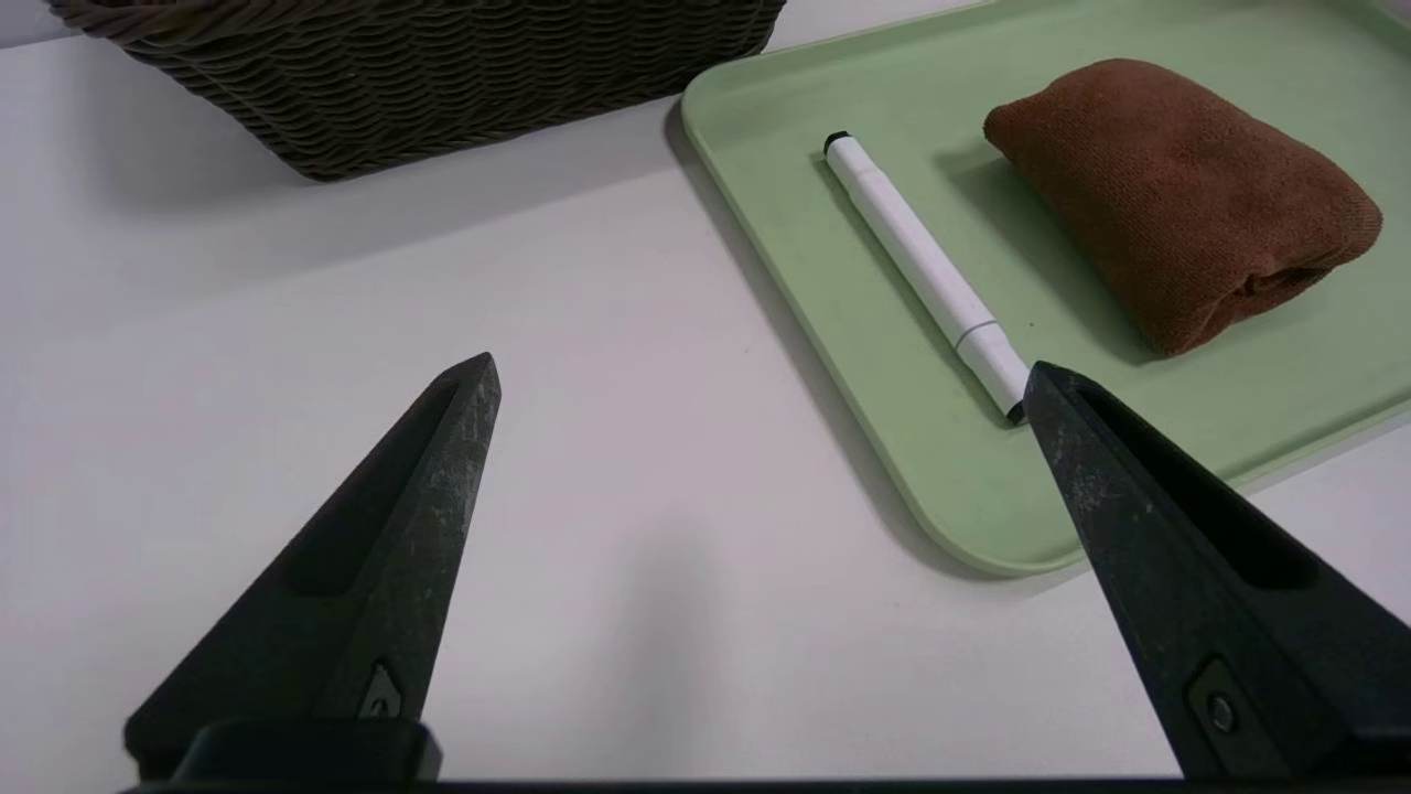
i need the depth for the green tray
Answer: 26.5 centimetres
Need the brown towel's length.
Answer: 11.6 centimetres
